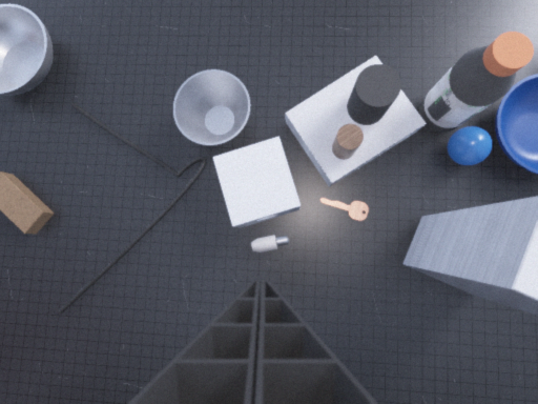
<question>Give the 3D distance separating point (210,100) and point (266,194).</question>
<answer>approx. 13.7 centimeters</answer>
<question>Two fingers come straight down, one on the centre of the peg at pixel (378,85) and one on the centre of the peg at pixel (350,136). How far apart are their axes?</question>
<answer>approx. 5.1 centimeters</answer>
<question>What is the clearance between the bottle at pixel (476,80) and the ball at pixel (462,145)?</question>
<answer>approx. 0.4 centimeters</answer>
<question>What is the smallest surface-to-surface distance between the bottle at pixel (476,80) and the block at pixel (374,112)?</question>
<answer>approx. 1.3 centimeters</answer>
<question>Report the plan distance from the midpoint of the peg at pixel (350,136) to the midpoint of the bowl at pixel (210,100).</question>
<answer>approx. 14.5 centimeters</answer>
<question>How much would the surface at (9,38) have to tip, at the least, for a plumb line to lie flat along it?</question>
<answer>approx. 51°</answer>
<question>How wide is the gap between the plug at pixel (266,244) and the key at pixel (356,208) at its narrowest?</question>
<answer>approx. 5.4 centimeters</answer>
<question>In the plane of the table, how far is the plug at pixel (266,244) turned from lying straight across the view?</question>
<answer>approx. 11°</answer>
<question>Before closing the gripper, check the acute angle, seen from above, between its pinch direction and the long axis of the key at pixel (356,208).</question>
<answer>approx. 18°</answer>
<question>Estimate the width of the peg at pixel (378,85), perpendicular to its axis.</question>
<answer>approx. 4.1 centimeters</answer>
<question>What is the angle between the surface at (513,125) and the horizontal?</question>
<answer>approx. 2°</answer>
